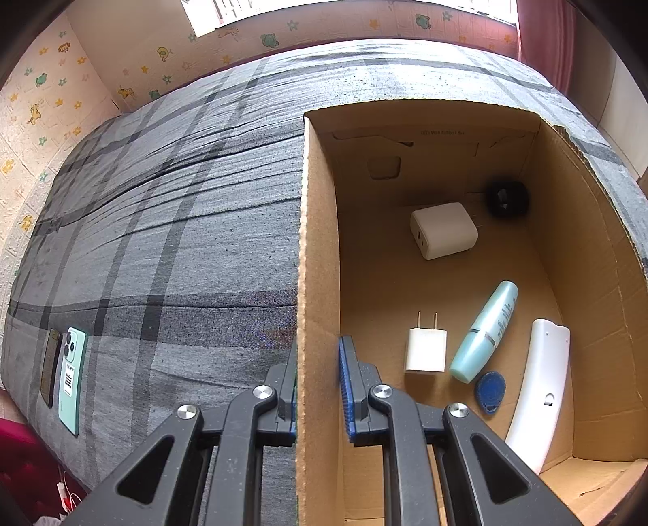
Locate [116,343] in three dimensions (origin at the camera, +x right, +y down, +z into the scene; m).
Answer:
(-0.243, 0.076, 0.218)

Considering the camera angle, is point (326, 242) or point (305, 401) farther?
point (326, 242)

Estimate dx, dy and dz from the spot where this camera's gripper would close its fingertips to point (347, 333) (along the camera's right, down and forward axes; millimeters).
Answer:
(21, 6, 57)

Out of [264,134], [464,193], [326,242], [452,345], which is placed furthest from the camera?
[264,134]

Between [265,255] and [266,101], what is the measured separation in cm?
37.8

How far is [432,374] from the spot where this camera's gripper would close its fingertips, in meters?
0.084

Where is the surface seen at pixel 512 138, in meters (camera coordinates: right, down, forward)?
(0.173, -0.127, 0.146)

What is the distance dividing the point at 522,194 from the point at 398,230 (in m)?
0.143

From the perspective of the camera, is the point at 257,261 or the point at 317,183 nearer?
the point at 317,183

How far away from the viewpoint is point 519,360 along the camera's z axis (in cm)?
14.6

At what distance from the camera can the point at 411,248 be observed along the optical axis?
0.208m

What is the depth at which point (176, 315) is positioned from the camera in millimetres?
223

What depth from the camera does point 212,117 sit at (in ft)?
1.382

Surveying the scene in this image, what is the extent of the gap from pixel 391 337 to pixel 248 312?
122mm

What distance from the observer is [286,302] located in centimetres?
20.9

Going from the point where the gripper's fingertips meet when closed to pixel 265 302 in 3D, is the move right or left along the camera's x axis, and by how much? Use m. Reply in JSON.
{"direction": "left", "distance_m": 0.047}

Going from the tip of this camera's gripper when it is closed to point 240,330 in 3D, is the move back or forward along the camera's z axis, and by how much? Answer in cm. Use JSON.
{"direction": "forward", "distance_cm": 7.4}

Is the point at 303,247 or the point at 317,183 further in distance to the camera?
the point at 317,183

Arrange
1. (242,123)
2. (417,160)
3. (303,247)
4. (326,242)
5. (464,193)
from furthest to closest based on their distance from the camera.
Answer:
(242,123) > (464,193) > (417,160) > (326,242) > (303,247)

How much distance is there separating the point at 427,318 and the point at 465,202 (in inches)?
5.21

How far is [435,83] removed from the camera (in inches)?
13.60

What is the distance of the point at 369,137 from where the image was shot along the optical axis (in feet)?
0.561

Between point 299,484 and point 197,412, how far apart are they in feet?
0.132

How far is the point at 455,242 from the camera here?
18.2 cm

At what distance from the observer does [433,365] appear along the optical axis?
142 millimetres

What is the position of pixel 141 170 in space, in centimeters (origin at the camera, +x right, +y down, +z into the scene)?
(-37.9, -23.2, 39.3)
